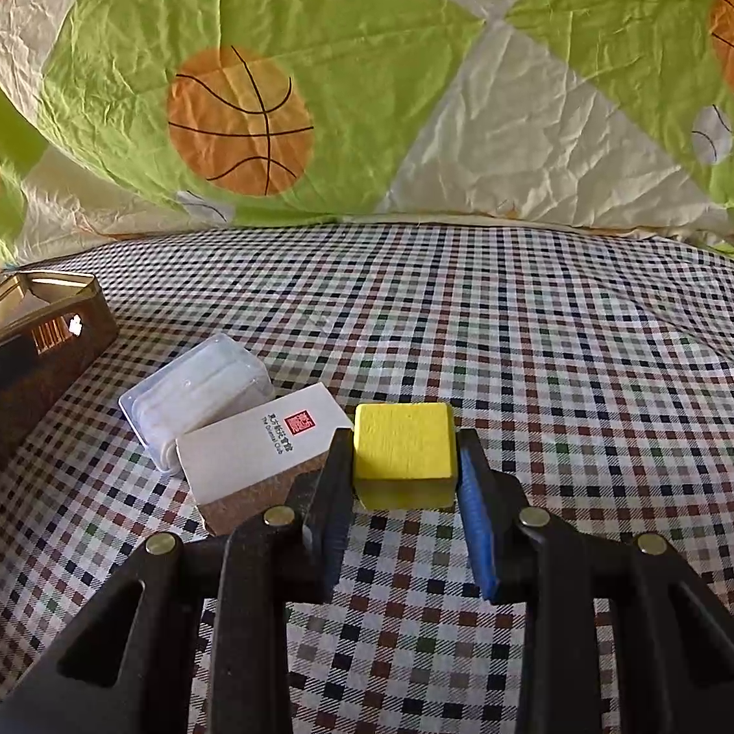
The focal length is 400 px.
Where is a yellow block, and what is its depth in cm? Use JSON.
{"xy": [406, 465], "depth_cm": 10.3}
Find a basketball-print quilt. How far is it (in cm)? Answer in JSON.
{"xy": [125, 61], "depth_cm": 25.5}
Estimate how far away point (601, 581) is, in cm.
6.1
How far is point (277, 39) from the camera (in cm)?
26.4
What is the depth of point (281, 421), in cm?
16.3
